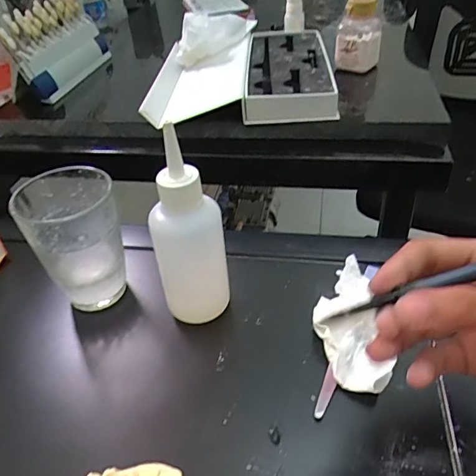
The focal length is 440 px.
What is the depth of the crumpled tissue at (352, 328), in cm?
30.4
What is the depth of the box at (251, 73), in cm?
49.4
